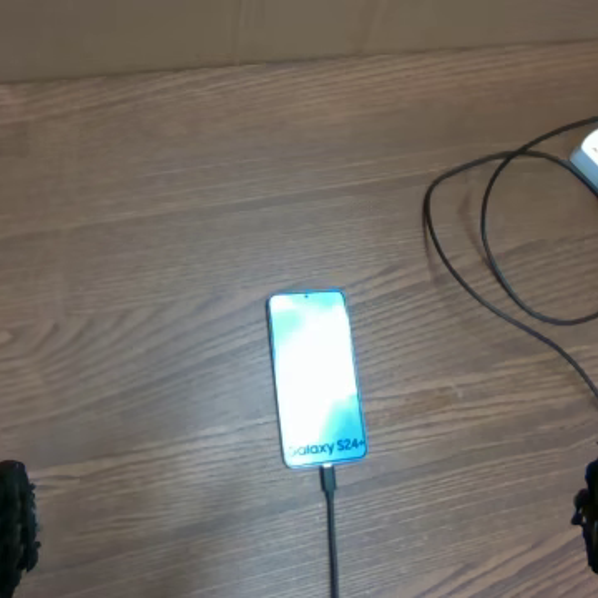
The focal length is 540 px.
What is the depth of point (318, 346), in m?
0.503
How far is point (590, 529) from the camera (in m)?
0.085
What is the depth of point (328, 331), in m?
0.508
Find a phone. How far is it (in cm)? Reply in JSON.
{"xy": [316, 381], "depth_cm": 49.3}
